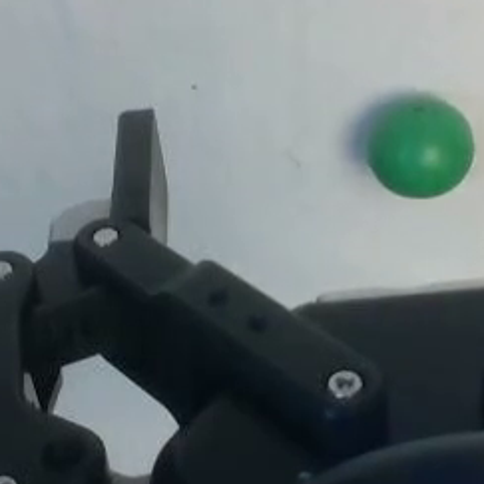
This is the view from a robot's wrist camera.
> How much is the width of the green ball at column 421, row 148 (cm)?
4.2 centimetres
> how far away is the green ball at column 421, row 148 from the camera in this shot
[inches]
19.4 inches
